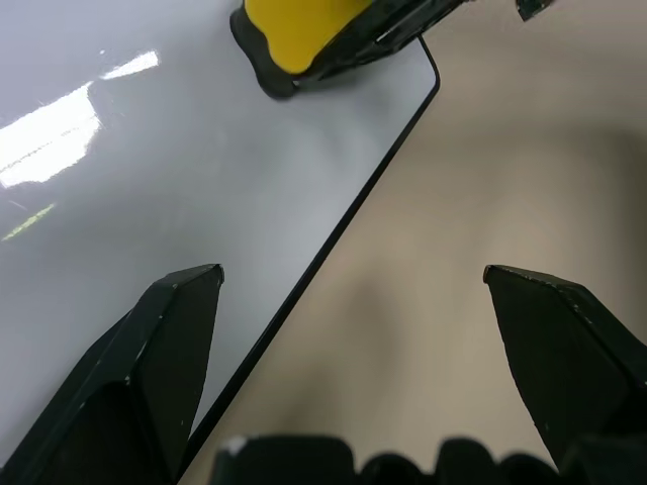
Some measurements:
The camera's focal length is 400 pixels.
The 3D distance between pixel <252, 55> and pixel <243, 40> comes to 0.6 cm.
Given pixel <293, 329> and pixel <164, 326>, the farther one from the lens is pixel <293, 329>.
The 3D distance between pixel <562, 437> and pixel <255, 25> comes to 15.8 cm.
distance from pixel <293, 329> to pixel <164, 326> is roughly 8.2 cm
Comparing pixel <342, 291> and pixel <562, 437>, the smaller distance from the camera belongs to pixel <562, 437>.
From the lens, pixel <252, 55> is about 15.8 cm away.
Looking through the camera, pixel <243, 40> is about 15.7 cm away.
